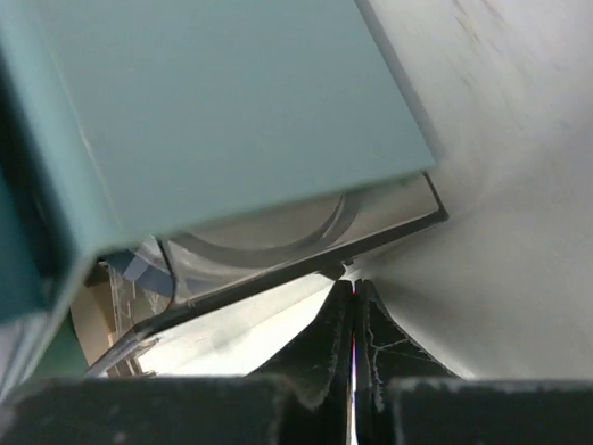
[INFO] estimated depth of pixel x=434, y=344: 5.2in
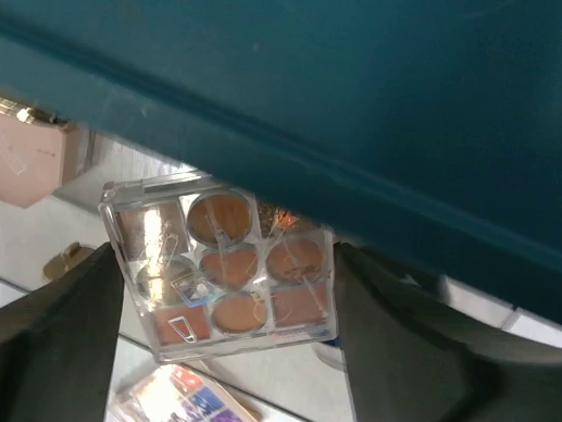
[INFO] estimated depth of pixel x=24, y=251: 10.6in
